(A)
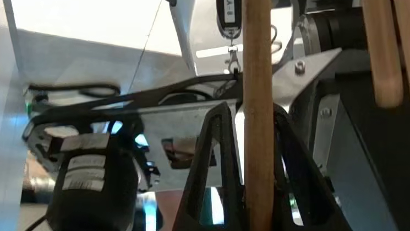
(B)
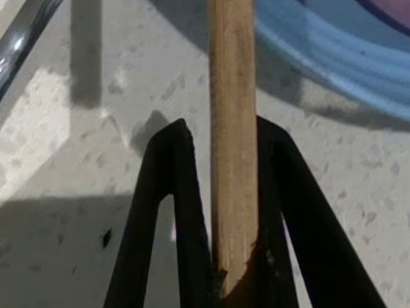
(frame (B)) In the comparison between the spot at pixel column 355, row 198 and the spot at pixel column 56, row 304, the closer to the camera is the spot at pixel column 56, row 304.
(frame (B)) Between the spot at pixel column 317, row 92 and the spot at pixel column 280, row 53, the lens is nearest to the spot at pixel column 280, row 53.
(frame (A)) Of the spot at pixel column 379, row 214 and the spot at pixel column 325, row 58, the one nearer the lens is the spot at pixel column 379, row 214.
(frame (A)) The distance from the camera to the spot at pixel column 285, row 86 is 0.34 metres.
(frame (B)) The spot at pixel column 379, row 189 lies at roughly 0.18 metres from the camera.
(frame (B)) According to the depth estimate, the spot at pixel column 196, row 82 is 0.17 metres from the camera.
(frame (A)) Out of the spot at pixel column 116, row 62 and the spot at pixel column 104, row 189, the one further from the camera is the spot at pixel column 116, row 62.
